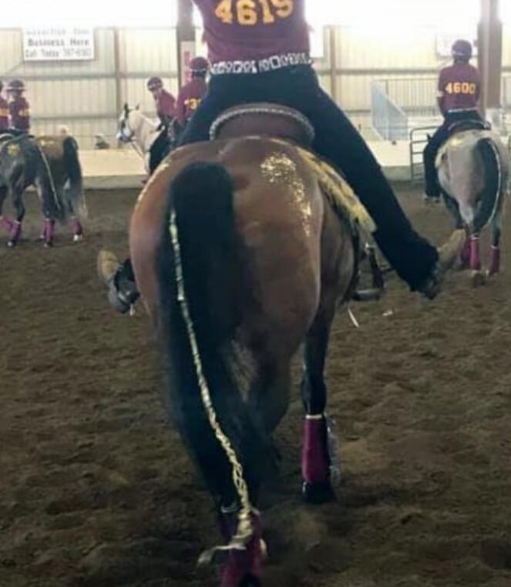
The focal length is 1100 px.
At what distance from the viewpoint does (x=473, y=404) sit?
5948mm

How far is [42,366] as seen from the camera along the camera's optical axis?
728 cm

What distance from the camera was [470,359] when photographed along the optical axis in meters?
7.05

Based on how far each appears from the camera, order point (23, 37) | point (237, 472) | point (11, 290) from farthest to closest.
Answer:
1. point (23, 37)
2. point (11, 290)
3. point (237, 472)

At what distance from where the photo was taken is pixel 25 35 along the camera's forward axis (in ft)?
117

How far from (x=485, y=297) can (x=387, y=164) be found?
16.8m

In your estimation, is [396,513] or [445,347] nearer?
[396,513]

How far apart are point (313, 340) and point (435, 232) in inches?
404

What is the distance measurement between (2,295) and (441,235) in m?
6.05

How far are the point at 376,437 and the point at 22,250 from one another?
928cm

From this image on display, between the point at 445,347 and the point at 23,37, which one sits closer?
the point at 445,347

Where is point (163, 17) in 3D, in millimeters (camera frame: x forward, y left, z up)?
(34990, 2953, 8825)

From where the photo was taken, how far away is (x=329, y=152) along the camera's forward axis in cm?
416

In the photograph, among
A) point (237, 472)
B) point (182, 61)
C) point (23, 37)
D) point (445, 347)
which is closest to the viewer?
point (237, 472)

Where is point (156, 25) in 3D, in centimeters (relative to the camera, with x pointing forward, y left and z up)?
(3565, 323, 874)

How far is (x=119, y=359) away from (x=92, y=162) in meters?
18.9

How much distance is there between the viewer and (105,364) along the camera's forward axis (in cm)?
732

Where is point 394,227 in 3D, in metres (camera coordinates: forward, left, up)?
(4.33, -0.55, 0.26)

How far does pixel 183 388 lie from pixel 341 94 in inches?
1359

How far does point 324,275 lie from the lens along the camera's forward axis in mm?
3998

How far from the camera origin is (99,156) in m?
26.0

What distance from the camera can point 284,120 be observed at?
401 cm

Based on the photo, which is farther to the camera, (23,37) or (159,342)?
(23,37)
